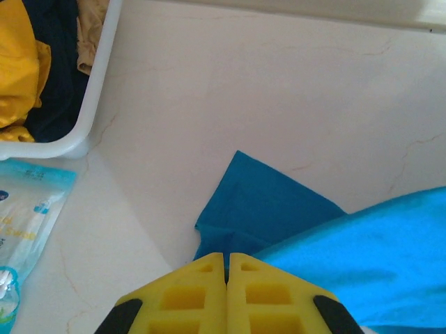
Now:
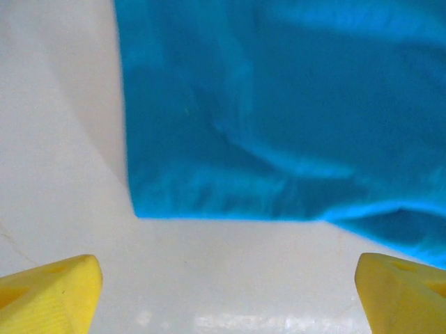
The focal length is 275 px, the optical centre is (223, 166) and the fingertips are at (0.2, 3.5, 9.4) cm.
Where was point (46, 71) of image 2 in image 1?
[113, 184]
